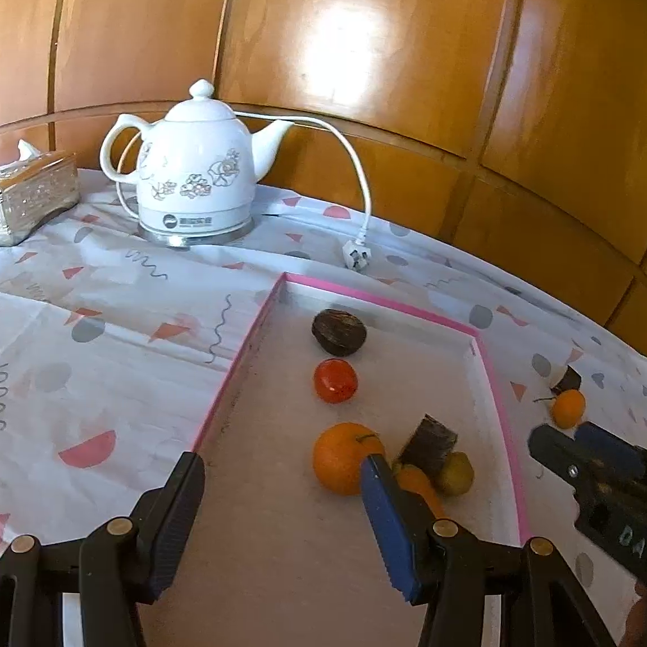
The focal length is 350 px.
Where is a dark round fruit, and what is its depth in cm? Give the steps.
Location: (341, 332)
Edge pixels: (320, 312), (357, 349)
Size in pixels = sqrt((357 - 320)^2 + (349 - 312)^2) = 52 px
Physical size ≈ 4.0 cm
Depth = focal length * physical size / size in pixels = 350 * 4.0 / 52 = 26.9 cm
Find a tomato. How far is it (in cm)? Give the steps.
Location: (335, 375)
Edge pixels: (331, 358), (339, 402)
Size in pixels = sqrt((339 - 331)^2 + (402 - 358)^2) = 45 px
Physical size ≈ 2.9 cm
Depth = focal length * physical size / size in pixels = 350 * 2.9 / 45 = 22.6 cm
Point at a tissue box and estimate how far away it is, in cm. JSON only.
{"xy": [23, 192], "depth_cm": 33.0}
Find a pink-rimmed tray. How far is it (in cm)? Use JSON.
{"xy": [282, 606], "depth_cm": 13.4}
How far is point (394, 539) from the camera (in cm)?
7.7
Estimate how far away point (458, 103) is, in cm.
31.4
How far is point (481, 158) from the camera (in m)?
0.36
